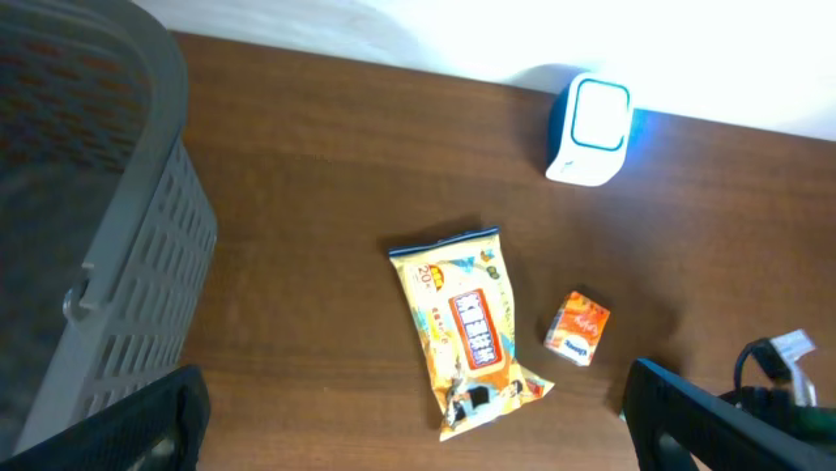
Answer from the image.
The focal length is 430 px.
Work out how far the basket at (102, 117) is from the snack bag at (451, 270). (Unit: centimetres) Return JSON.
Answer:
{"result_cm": 36.9}
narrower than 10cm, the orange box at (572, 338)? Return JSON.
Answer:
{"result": true}
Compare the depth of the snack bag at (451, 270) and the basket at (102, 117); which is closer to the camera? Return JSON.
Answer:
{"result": "basket"}
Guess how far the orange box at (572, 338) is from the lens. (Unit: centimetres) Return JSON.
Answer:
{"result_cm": 51.3}
